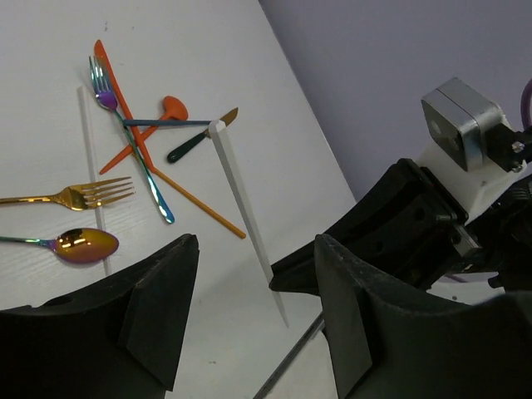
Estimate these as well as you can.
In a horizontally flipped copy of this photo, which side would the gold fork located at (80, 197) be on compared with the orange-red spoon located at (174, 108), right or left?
right
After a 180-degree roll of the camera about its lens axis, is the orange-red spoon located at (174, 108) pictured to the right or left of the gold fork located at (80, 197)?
left
